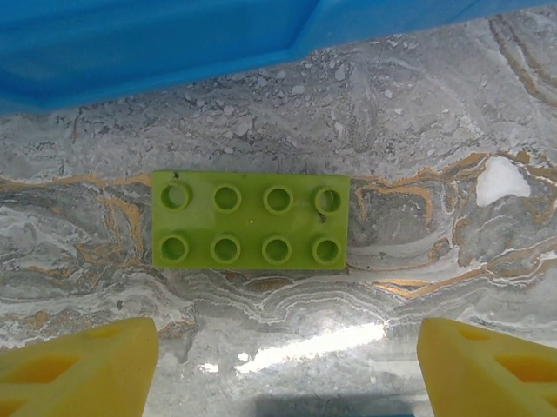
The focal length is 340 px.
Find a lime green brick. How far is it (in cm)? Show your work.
Position in the image: (215, 219)
Opposite edges: (153, 219), (348, 221)
Size in pixels = sqrt((348 - 153)**2 + (221 - 219)**2) = 195 px
True size ~ 6.2 cm
Distance from the camera = focal length * true size / size in pixels = 340 * 6.2 / 195 = 10.8 cm
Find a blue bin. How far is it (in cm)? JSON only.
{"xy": [74, 52], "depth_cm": 6.2}
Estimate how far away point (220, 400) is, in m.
0.127
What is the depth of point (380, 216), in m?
0.124
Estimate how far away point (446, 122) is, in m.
0.121
